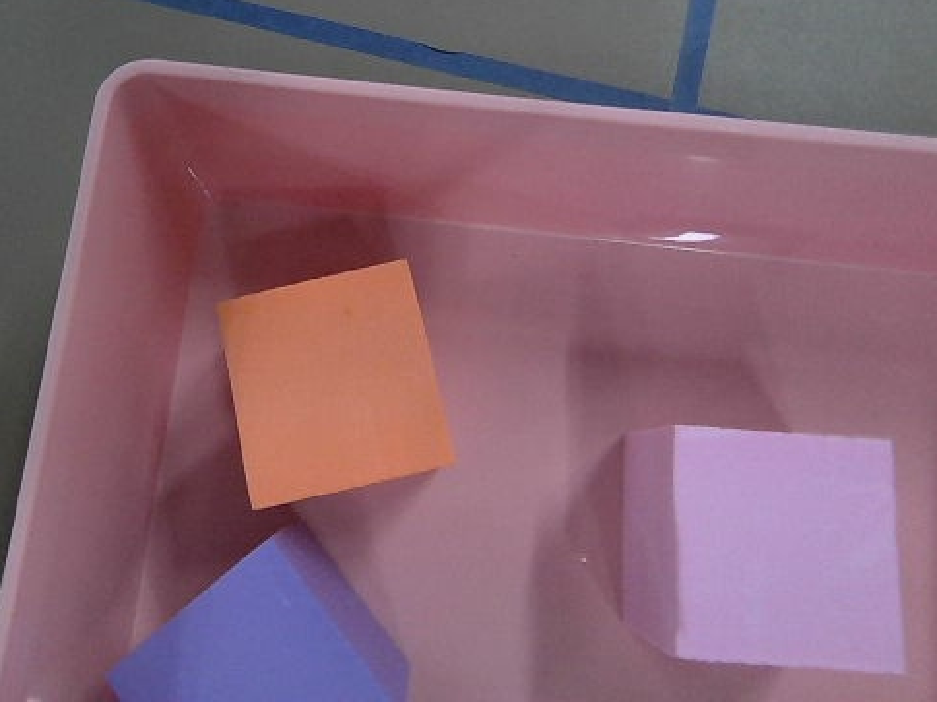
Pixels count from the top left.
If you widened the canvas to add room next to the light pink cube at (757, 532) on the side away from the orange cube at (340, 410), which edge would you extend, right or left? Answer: Right
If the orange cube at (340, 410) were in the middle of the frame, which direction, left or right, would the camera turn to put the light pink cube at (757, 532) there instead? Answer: Right
